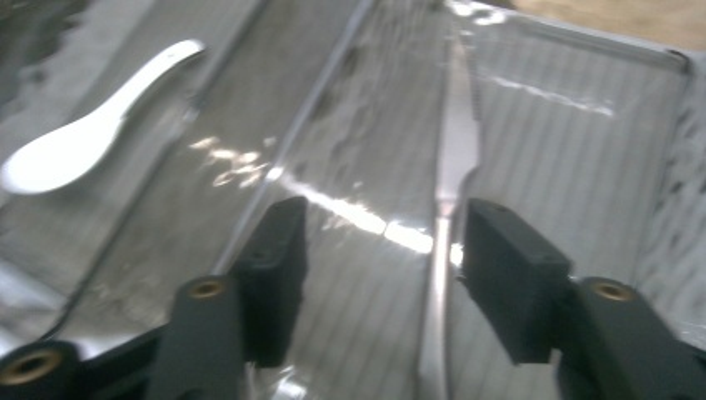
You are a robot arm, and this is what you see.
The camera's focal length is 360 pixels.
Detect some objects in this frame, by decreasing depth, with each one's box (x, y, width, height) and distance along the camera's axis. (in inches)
1. white spoon: [0, 40, 205, 155], 8.2 in
2. silver metal knife: [418, 32, 62, 368], 7.9 in

